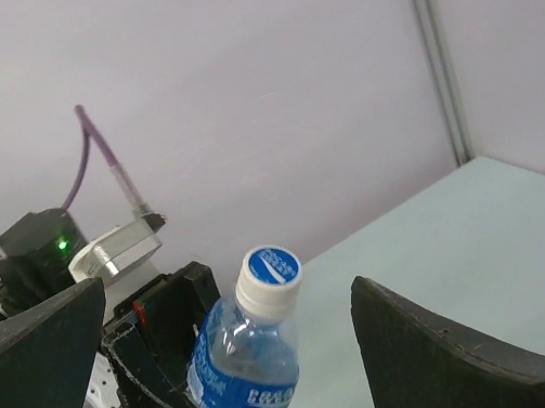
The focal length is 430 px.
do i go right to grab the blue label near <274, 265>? yep
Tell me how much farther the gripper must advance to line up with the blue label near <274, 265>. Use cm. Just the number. 4.2
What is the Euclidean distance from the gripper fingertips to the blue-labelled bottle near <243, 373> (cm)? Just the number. 10.0
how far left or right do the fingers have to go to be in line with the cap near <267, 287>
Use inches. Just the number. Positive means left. -0.8
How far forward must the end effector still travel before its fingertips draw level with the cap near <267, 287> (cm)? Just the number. 3.0
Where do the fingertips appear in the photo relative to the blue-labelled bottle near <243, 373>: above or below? above
